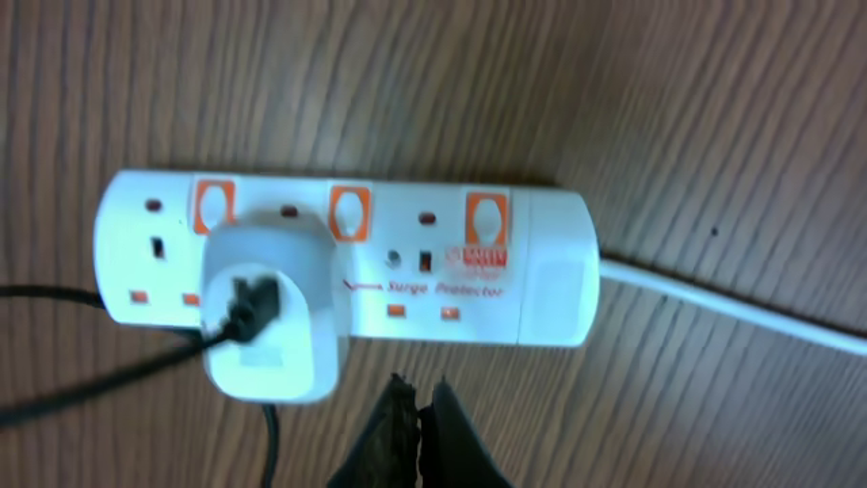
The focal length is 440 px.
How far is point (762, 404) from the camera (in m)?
0.23
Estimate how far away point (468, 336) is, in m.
0.19
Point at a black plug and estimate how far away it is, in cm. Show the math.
Pixel: (254, 309)
Opposite edges: (251, 286), (251, 339)
Apparent size = 339 - 286 = 53 px
Physical size ≈ 1.7 cm
Depth = focal length × physical size / apparent size = 440 × 1.7 / 53 = 14.1 cm
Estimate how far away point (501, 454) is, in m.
0.23
